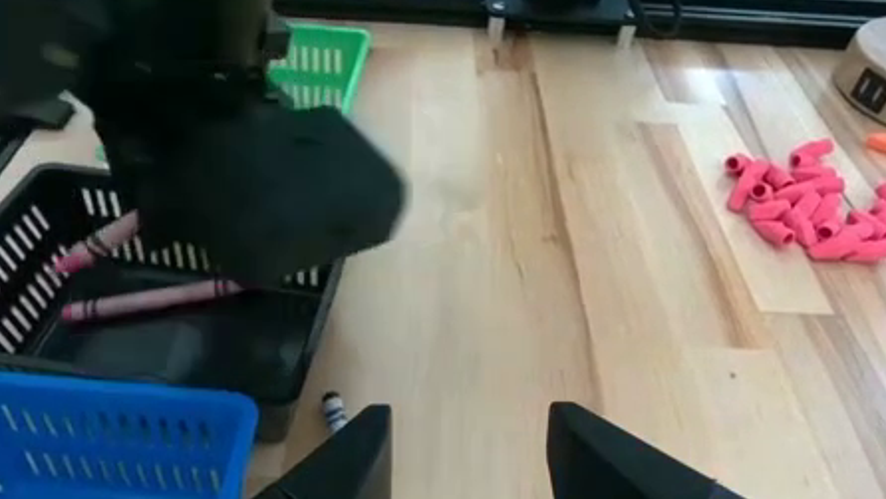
Tell me the move, in the camera's own directions (left/right, up/down, forward/back), that brings the black tray located at (237,342) to where the magenta crayon located at (106,233) is.
Answer:
Left by 2.4 inches, up by 2.0 inches, back by 0.1 inches.
The pink crayon located at (118,305): move left or right to align with the gripper?
Answer:
Right.
